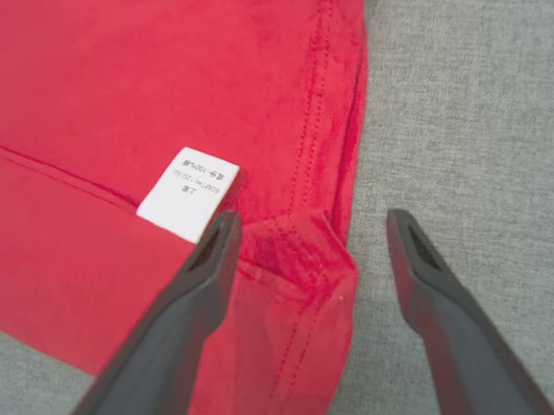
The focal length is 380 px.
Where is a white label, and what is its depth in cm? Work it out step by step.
Pixel: (190, 194)
Endpoints: (165, 229), (210, 154)
Span in the image = √((210 - 165)² + (229 - 154)²) = 87 px
Physical span ≈ 3.2 cm
Depth = focal length · physical span / span in the image = 380 · 3.2 / 87 = 14.0 cm
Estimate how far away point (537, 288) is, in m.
0.13
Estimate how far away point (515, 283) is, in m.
0.13
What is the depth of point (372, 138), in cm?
14.4
